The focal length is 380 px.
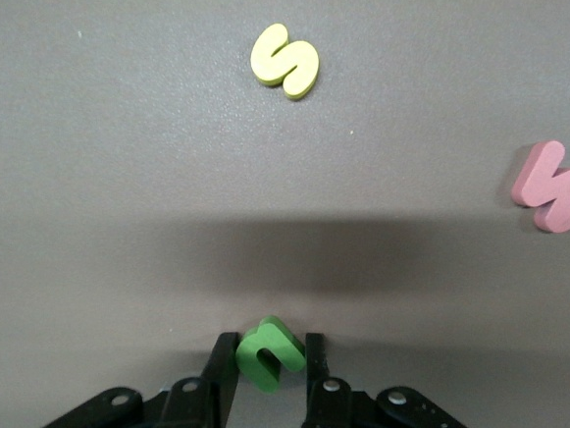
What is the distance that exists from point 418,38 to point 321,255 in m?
0.09

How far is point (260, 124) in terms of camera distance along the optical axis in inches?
5.71

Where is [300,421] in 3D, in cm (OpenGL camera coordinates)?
(0.7, -8.7, -15.9)

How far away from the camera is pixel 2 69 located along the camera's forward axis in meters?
0.14

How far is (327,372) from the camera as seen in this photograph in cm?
12.8

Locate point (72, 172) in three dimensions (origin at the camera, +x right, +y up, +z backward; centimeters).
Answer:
(-8.3, 1.6, -14.9)

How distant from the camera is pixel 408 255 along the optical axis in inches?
5.90

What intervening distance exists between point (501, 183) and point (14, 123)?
190 mm

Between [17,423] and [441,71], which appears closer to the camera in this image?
[441,71]

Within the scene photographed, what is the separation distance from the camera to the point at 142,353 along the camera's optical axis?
0.16m

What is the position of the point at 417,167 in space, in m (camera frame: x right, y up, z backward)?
(0.051, 0.018, -0.145)

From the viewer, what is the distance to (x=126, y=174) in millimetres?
149

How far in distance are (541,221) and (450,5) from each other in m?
0.09

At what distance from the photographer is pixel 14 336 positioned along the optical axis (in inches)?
6.19

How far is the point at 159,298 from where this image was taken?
15.4 centimetres

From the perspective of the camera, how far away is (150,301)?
154 mm

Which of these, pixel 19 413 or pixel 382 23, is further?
pixel 19 413

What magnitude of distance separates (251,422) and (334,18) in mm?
165

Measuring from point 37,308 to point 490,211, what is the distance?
18.6 centimetres

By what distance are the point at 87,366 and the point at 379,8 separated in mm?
182
